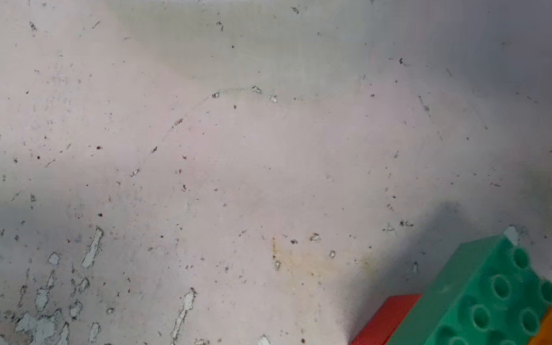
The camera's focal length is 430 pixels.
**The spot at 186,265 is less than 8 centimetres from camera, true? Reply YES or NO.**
NO

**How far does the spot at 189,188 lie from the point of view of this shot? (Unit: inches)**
7.4

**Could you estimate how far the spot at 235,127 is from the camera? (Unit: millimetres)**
207

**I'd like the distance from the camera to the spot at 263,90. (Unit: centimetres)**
21.9

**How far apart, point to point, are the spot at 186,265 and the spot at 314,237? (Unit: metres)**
0.062

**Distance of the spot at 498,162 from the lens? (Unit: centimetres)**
27.1

